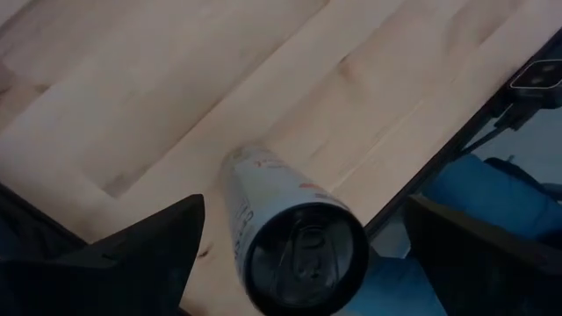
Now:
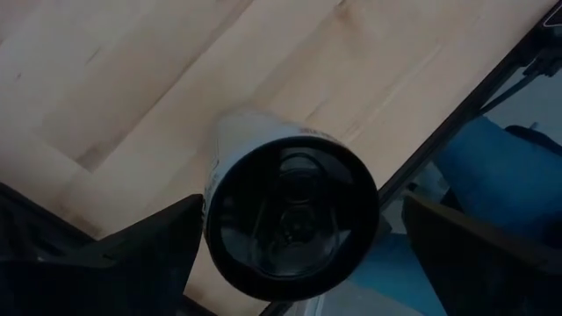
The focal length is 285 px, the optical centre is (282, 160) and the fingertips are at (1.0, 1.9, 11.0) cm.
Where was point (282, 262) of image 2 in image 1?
[299, 293]
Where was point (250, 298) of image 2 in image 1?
out of view
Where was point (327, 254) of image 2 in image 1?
[329, 288]
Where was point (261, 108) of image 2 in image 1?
[270, 146]
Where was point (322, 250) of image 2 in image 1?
[326, 284]
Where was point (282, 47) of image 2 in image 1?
[291, 96]
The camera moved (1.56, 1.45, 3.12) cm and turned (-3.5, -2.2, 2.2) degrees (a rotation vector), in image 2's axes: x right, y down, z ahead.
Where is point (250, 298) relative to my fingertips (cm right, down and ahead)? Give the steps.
Match in image 1: out of view, so can't triangulate
Estimated depth ~ 27.9 cm
Right of the camera = (x - centre x) * depth / focal length = (250 - 282) * 27.9 / 285 = -3.1 cm
Down from the camera = (y - centre y) * depth / focal length = (298 - 160) * 27.9 / 285 = 13.5 cm
From the fingertips = (right, down, depth) - fingertips = (-3.1, 13.5, 27.9) - (1.0, 1.9, 11.0) = (-4.1, 11.6, 16.9) cm
Between the fingers? no
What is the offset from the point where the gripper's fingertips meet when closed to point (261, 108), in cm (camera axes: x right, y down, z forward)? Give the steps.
Match in image 1: (270, 146)
Lens distortion: small
Without the rotation = (270, 146) rotated by (3.5, 2.2, -2.2) degrees = (280, 129)
Disparity in y = 129 - 108 = 21 px
Pixels from centre = 129 - 160 = -31 px
Depth = (focal length * move down - pixels from centre * move ahead) / disparity = (285 * 1.45 - (-31) * 3.12) / 21 = (413.25 - (-96.72)) / 21 = 509.97 / 21 = 24.3 cm
Right of the camera = (x - centre x) * depth / focal length = (261 - 282) * 24.3 / 285 = -1.8 cm
Down from the camera = (y - centre y) * depth / focal length = (108 - 160) * 24.3 / 285 = -4.4 cm
From the fingertips = (right, down, depth) - fingertips = (-1.8, -4.4, 24.3) - (1.0, 1.9, 11.0) = (-2.8, -6.3, 13.3) cm
Between the fingers? no
